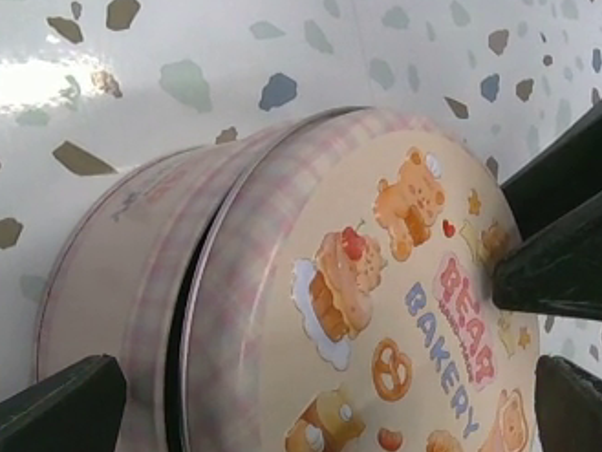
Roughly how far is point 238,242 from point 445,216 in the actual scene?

~6.8 centimeters

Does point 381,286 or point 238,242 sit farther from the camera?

Point 381,286

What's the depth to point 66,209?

~20.5 centimeters

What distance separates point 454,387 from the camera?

~18.4 centimeters

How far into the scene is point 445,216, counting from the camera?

~18.9 centimeters

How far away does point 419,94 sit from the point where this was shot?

~31.0 centimeters

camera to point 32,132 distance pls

~20.0 centimeters

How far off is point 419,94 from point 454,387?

~16.1 centimeters

